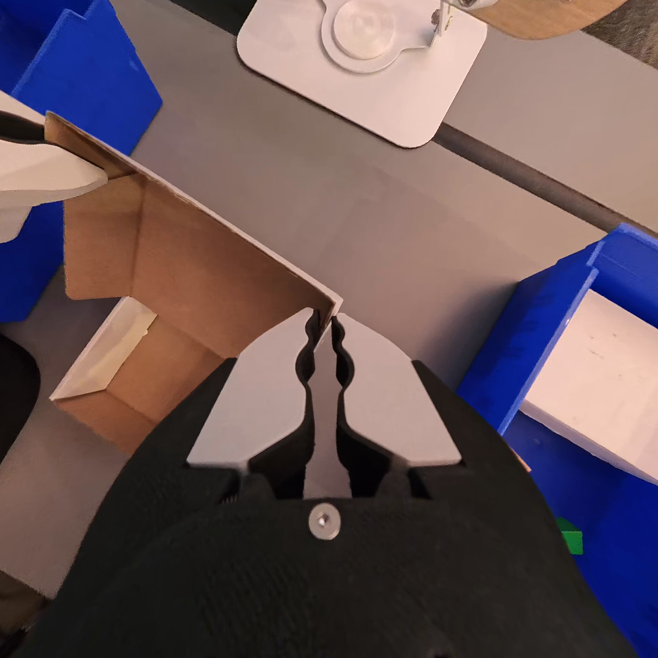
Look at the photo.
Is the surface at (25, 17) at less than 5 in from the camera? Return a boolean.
false
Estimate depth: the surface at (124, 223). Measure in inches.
roughly 6.9 in
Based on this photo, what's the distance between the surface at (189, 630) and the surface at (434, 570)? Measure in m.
roughly 0.037 m
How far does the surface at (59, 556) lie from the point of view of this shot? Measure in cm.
roughly 26.6 cm
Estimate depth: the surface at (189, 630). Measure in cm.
roughly 3.9 cm
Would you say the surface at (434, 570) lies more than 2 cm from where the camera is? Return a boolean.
true
